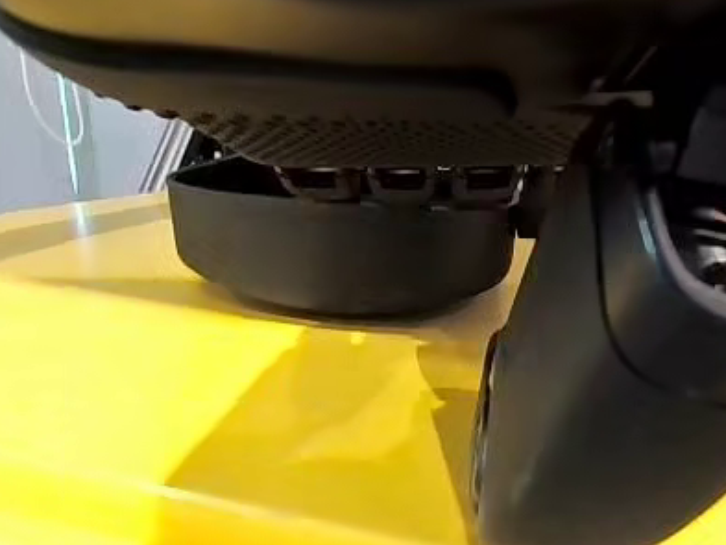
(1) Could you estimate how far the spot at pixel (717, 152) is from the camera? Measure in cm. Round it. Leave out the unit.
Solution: 4
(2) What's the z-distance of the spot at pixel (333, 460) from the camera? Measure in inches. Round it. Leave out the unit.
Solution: 4
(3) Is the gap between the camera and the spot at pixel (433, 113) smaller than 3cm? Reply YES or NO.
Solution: NO.
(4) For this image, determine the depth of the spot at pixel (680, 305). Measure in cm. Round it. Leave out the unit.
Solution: 4
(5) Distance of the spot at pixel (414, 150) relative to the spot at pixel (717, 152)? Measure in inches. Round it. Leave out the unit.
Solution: 2
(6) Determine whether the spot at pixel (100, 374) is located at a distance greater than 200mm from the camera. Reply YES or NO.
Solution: NO.
